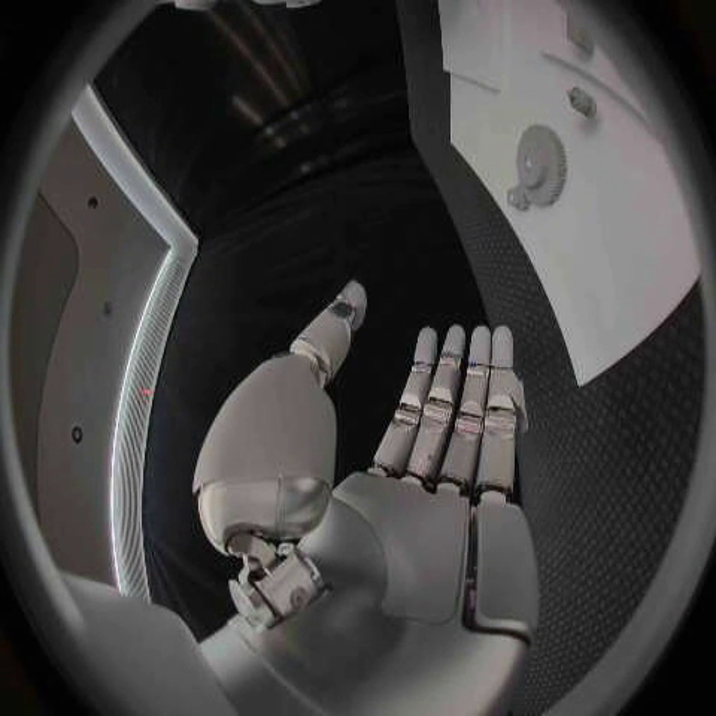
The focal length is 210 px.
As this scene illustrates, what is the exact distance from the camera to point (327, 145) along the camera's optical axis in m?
0.965

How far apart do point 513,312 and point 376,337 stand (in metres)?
0.503

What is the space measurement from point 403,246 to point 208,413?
1057 mm

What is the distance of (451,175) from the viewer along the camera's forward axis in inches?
12.04

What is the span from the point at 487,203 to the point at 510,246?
0.225 feet

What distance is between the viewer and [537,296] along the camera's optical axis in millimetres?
161

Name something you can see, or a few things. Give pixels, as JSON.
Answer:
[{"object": "gear", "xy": [540, 157]}, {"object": "board", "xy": [625, 267]}]

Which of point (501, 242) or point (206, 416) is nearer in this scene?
point (501, 242)

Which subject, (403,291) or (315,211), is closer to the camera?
(403,291)

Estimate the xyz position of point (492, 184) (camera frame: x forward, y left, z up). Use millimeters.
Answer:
(188, -164, 174)

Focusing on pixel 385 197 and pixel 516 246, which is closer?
pixel 516 246

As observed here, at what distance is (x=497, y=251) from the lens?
22.5 cm

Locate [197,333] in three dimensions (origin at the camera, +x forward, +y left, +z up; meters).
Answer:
(0.980, 0.968, 0.119)

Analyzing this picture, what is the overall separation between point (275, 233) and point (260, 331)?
0.530 meters

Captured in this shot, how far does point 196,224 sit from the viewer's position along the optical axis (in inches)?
51.52

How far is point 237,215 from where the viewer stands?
1297mm

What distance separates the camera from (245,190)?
115.0cm

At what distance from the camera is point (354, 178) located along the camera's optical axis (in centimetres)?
101.6
